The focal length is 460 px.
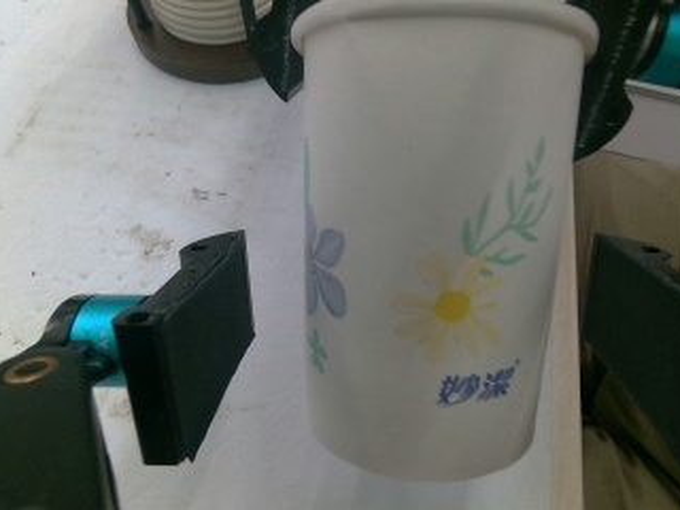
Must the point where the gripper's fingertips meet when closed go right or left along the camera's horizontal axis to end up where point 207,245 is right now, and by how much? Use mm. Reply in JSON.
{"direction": "left", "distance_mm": 47}

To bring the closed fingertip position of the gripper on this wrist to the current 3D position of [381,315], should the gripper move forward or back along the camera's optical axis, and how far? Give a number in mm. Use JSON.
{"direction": "back", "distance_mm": 31}

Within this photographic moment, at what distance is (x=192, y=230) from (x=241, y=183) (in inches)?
1.25

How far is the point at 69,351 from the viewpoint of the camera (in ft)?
0.23

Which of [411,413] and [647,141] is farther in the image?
[647,141]

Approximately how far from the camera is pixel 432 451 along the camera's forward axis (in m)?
0.08

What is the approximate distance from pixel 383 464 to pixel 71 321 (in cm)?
6.0

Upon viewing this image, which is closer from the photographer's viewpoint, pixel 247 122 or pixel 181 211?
pixel 181 211

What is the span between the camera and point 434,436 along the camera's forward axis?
8.5cm

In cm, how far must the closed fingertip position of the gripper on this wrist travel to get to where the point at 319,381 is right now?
3.4

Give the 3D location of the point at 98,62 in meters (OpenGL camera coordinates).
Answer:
(-0.132, 0.106, -0.264)

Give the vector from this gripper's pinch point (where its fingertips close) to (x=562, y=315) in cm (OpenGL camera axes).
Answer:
(7.6, -1.8, -7.7)

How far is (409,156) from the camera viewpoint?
2.43 inches

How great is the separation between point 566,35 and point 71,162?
23.5 centimetres

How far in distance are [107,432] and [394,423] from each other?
0.13 metres

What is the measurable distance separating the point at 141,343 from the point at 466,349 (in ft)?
0.17

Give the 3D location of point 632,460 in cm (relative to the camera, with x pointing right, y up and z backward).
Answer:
(17.0, -11.9, -25.3)

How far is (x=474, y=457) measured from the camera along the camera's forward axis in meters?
0.08

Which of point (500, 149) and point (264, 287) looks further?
point (264, 287)

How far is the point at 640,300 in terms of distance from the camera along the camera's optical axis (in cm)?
8.0

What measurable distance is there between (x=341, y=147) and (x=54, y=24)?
29.2 cm

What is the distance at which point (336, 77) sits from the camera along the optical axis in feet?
0.25

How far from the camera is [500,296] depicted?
7.8cm

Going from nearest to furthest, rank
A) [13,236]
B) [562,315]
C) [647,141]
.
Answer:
[562,315] → [13,236] → [647,141]

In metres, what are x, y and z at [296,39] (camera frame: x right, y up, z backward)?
(-0.008, 0.040, -0.086)

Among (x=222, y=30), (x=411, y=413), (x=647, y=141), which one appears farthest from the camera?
(x=647, y=141)

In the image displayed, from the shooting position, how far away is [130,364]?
72mm
